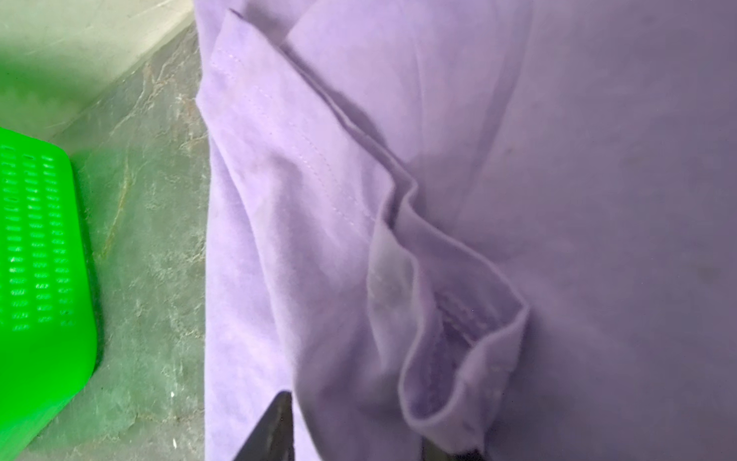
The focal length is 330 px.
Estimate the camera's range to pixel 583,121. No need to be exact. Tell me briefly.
The depth is 8 cm.
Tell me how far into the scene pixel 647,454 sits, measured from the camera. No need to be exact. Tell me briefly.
About 8 cm.
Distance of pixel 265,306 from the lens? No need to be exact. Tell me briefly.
Roughly 14 cm from the viewpoint.
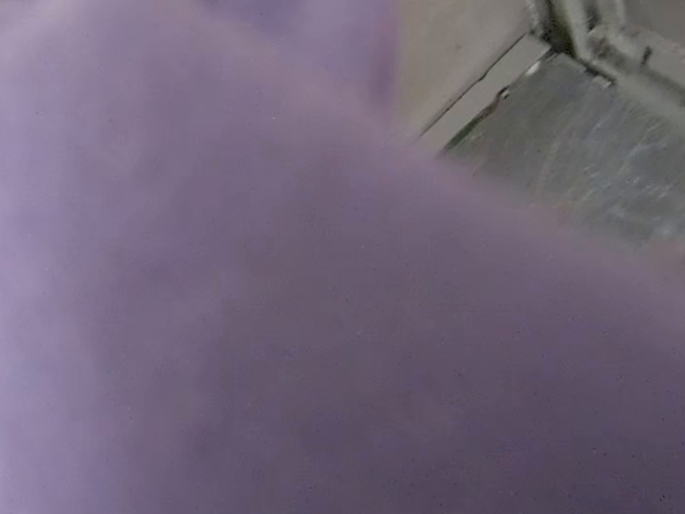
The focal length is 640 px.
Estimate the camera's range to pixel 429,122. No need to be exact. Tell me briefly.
The depth is 50 cm.
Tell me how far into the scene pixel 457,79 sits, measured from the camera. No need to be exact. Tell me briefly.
About 50 cm.
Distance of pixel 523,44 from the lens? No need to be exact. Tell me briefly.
Roughly 49 cm from the viewpoint.
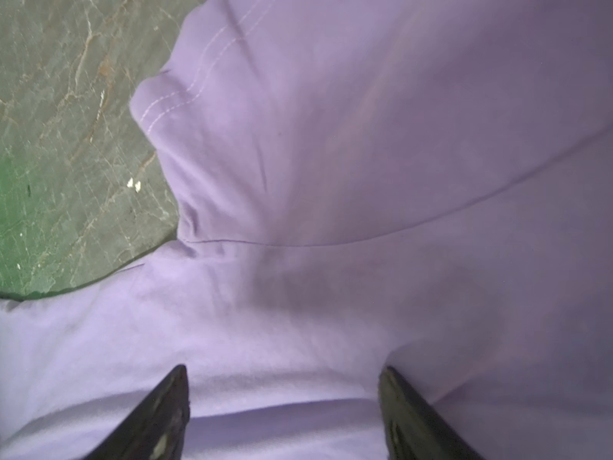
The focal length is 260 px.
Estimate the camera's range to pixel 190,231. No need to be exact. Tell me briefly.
The depth is 13 cm.
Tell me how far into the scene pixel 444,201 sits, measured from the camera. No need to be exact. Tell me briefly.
About 9 cm.
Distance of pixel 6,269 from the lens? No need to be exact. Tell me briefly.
Roughly 21 cm from the viewpoint.
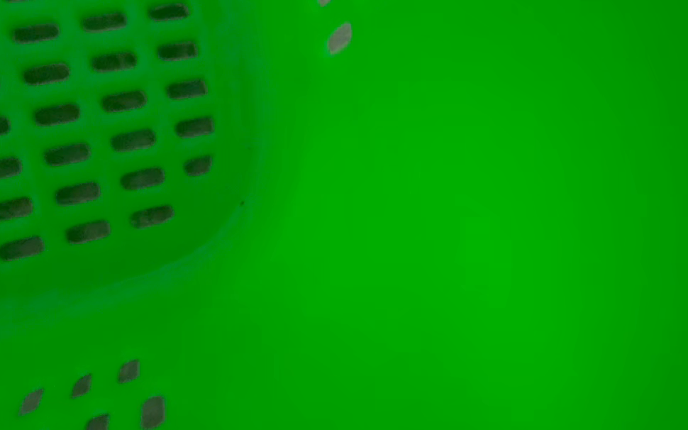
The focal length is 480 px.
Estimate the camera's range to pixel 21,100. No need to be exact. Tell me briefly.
The depth is 7 cm.
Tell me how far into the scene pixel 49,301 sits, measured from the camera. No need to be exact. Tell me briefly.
About 8 cm.
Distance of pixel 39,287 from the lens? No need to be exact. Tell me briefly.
Roughly 8 cm from the viewpoint.
